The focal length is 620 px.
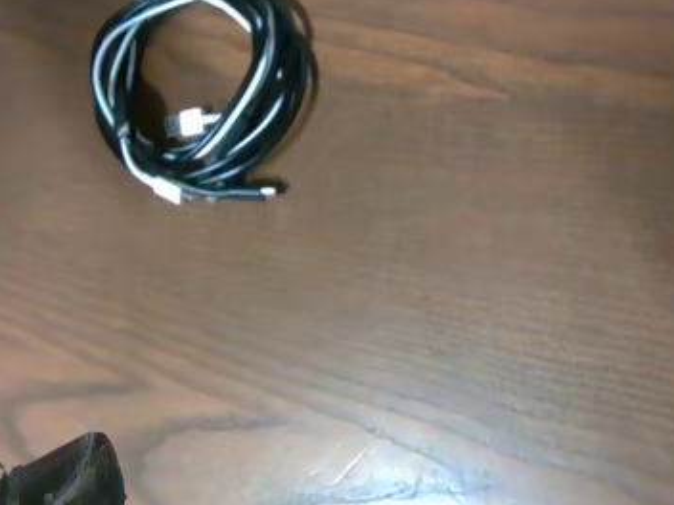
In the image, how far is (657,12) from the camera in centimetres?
27.6

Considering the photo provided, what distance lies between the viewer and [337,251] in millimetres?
322

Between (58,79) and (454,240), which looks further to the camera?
(58,79)

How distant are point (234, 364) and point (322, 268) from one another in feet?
0.23

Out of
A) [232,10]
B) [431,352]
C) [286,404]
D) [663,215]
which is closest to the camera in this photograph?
[663,215]

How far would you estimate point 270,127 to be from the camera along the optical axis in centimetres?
33.8

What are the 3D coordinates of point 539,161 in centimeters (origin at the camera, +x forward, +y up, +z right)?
(28.8, 4.4, 9.7)

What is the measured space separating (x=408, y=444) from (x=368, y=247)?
0.10 meters

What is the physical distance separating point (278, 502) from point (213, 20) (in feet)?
0.89

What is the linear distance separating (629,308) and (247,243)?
19.7 cm

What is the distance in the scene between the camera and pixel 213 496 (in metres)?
0.33

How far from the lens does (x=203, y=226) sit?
1.172 ft

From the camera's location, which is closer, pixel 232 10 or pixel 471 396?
pixel 471 396

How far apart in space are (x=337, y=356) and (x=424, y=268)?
6.2 centimetres

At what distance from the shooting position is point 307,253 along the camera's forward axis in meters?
0.33

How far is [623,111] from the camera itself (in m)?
0.28

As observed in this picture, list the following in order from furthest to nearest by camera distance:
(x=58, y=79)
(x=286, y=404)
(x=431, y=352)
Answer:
(x=58, y=79) → (x=286, y=404) → (x=431, y=352)

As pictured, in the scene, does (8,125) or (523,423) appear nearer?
(523,423)

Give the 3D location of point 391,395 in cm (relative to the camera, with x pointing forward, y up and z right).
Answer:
(29.9, -6.9, 2.7)

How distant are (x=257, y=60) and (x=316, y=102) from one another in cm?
3.7

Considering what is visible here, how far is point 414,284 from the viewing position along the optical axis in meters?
0.30

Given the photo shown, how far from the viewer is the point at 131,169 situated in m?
0.36

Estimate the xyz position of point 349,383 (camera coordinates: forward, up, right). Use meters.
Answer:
(0.308, -0.065, 0.007)
